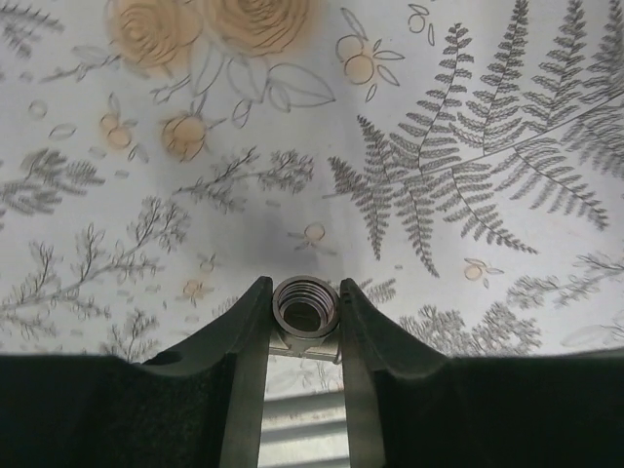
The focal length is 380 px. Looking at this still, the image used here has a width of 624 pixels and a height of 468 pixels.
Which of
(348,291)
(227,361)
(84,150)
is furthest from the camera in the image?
(84,150)

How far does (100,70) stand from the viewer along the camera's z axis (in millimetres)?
140

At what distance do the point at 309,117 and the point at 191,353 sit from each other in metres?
0.10

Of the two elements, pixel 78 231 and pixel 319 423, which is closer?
pixel 78 231

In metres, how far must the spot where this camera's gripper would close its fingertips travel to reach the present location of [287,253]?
0.02

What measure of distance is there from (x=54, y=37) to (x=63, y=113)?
0.03 metres

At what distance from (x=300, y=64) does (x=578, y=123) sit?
107 mm

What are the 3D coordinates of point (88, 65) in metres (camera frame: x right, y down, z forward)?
(-0.084, -0.064, 0.139)

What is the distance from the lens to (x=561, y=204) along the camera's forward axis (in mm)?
155

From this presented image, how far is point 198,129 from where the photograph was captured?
0.483 ft

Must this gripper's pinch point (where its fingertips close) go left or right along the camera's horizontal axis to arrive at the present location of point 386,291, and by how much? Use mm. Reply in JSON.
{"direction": "right", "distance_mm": 37}

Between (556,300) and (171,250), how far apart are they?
0.18 meters

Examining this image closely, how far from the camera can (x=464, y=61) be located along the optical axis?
135mm

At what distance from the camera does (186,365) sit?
69 mm

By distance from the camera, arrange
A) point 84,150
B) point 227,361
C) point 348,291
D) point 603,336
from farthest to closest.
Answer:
point 603,336 → point 84,150 → point 348,291 → point 227,361

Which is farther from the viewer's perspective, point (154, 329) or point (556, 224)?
point (154, 329)

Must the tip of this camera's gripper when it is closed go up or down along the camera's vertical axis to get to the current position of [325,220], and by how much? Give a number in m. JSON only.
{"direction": "up", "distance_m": 0.026}

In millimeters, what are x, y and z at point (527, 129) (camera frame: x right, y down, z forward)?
(82, -42, 144)

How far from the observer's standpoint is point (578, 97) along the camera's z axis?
139 millimetres

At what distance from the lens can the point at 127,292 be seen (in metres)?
0.18

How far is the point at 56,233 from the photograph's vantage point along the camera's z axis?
167mm

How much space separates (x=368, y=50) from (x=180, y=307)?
0.14 metres

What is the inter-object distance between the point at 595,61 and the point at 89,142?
193 mm

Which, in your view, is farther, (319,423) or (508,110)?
(319,423)

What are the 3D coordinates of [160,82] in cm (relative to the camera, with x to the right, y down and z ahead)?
(-5.8, -5.9, 14.1)

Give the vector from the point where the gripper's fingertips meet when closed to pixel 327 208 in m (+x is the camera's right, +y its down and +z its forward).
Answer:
(0.009, -0.031, 0.010)

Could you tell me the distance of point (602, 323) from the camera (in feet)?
0.59
